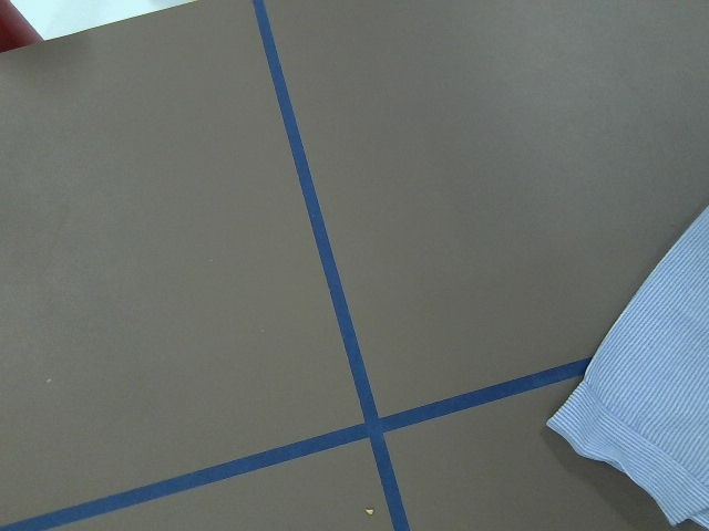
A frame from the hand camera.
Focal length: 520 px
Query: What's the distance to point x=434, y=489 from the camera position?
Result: 340 mm
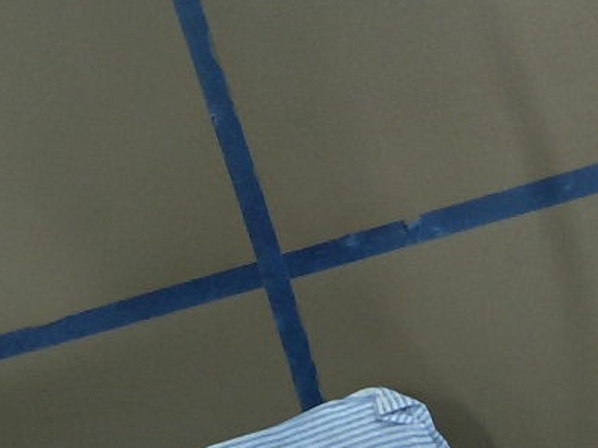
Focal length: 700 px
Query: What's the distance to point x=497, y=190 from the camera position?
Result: 242 mm
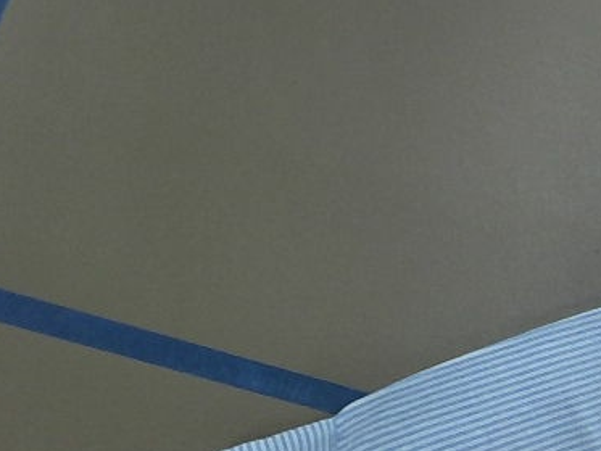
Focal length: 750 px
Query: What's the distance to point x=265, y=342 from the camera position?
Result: 242 mm
